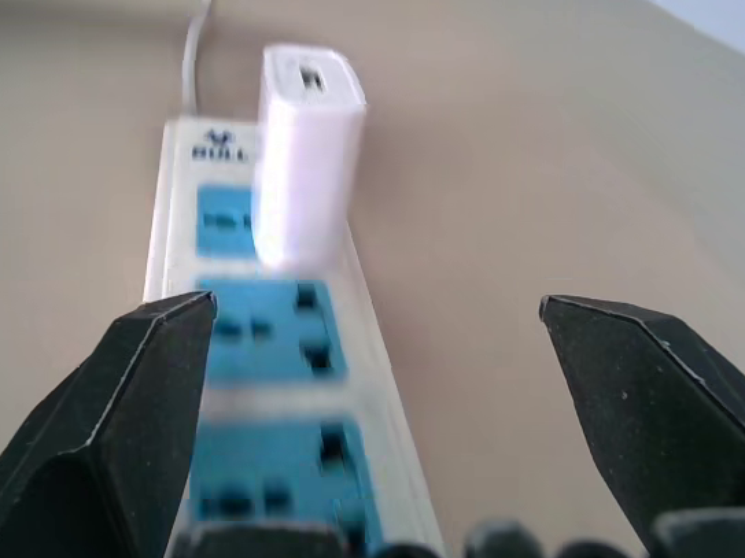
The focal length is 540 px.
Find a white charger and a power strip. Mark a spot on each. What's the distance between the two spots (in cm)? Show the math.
White charger: at (313, 107), depth ≈ 13.5 cm
Power strip: at (277, 394), depth ≈ 13.2 cm
Gap across the image ≈ 7.1 cm
Depth gap = 13.5 - 13.2 = 0.3 cm
Straight-line distance = √(gap across the image² + depth gap²) = √(7.1² + 0.3²) = 7.1 cm
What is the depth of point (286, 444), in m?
0.123
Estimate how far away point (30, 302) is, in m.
0.162
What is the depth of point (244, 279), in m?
0.158
